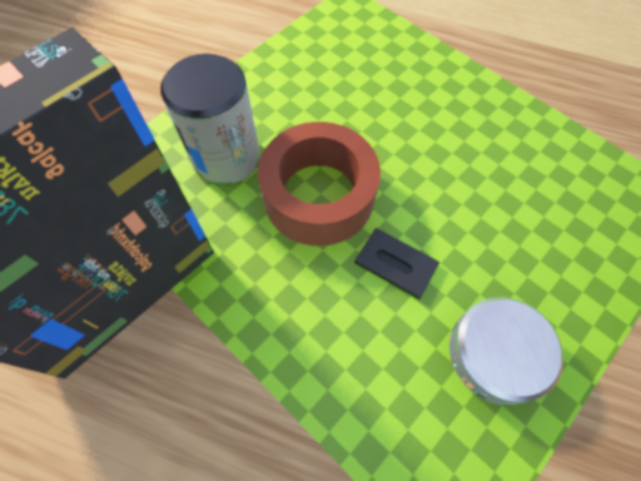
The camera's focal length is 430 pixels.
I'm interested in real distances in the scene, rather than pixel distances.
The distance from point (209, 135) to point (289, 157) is 8.4 centimetres.
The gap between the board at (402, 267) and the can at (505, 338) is 3.7 centimetres.
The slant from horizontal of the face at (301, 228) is 90 deg.
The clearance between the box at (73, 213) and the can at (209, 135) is 5.2 centimetres.
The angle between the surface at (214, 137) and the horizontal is 90 deg.
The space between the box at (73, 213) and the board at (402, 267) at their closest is 13.6 centimetres.
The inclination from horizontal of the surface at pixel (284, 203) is 1 deg.
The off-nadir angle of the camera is 25 deg.
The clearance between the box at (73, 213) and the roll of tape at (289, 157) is 6.3 centimetres.
